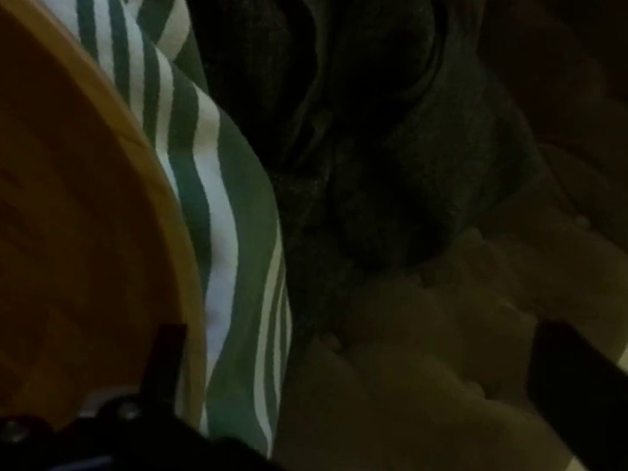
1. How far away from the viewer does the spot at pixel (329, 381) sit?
Somewhere near 48.0 centimeters.
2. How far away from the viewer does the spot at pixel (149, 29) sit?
Somewhere near 25.8 centimeters.
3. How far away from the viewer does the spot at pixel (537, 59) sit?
Somewhere near 77.8 centimeters.
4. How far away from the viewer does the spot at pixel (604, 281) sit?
Somewhere near 75.4 centimeters.
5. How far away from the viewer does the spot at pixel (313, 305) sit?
Somewhere near 45.2 centimeters.
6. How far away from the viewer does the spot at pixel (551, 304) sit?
Somewhere near 70.5 centimeters.
